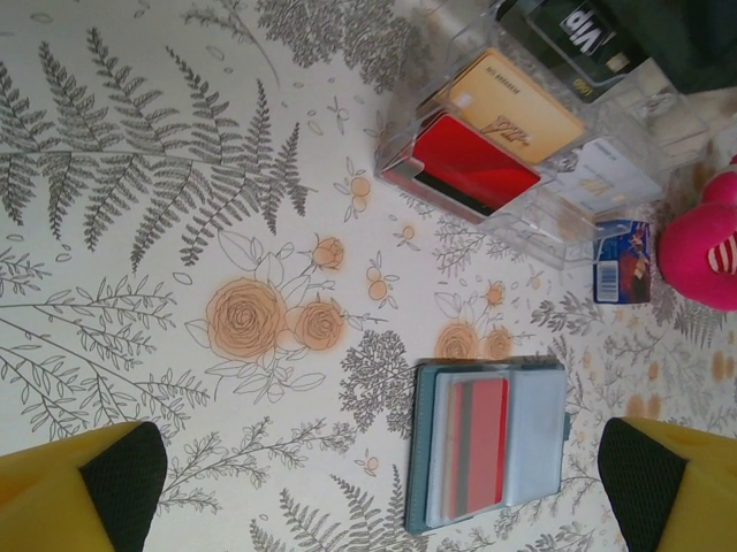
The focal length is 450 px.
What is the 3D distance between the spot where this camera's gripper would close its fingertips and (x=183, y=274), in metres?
0.147

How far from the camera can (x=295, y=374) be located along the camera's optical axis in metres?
0.236

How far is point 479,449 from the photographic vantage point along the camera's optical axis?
0.976 ft

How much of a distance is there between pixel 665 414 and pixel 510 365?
0.274 metres

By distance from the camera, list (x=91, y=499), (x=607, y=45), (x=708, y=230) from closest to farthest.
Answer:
(x=91, y=499) → (x=607, y=45) → (x=708, y=230)

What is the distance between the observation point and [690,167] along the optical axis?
20.58 inches

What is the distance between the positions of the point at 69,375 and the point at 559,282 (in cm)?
33.9

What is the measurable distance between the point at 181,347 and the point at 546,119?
8.93 inches

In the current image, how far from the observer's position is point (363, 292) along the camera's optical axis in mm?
261

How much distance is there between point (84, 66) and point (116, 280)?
90mm

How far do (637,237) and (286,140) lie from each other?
1.049 feet

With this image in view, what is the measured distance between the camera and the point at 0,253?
168 mm

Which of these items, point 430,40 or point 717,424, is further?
point 717,424

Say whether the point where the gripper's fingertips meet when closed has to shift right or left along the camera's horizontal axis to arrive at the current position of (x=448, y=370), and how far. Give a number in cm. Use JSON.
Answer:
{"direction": "right", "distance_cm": 4.7}

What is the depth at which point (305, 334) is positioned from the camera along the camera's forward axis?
240 mm

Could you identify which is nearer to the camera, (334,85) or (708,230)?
(334,85)

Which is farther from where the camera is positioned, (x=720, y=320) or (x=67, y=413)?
(x=720, y=320)

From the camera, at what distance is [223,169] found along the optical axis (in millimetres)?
216

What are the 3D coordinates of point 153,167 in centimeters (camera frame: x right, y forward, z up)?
(-9.8, 19.9, 4.9)

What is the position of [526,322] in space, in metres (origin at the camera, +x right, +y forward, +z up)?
(0.119, 0.347, -0.035)

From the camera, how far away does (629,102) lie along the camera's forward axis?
0.915 feet

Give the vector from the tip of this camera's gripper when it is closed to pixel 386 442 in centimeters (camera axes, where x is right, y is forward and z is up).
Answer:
(0.7, 17.5, -6.5)

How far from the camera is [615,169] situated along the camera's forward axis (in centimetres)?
29.3

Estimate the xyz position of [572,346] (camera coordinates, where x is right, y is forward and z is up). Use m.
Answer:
(0.171, 0.381, -0.060)

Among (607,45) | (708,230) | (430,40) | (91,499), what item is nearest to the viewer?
(91,499)

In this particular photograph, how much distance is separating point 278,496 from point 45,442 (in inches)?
4.26

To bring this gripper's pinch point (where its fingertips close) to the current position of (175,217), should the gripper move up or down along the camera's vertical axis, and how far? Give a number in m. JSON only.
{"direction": "up", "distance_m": 0.061}
